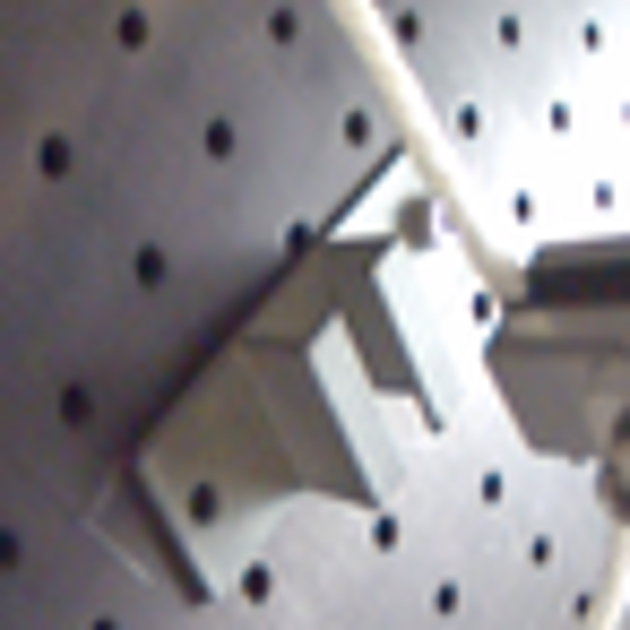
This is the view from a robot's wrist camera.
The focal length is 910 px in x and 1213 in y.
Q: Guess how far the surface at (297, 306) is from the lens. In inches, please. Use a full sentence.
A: Measured from the camera, the surface at (297, 306) is 7.0 inches away.
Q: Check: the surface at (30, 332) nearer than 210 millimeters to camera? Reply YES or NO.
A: YES.
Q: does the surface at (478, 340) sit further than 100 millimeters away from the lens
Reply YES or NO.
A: YES.
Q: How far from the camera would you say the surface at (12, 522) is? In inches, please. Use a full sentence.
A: Looking through the camera, the surface at (12, 522) is about 6.3 inches away.
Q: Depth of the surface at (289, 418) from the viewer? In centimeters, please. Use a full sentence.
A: The camera is separated from the surface at (289, 418) by 18.0 centimeters.
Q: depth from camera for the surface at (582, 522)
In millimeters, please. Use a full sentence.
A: The camera sees the surface at (582, 522) at a depth of 251 millimeters.
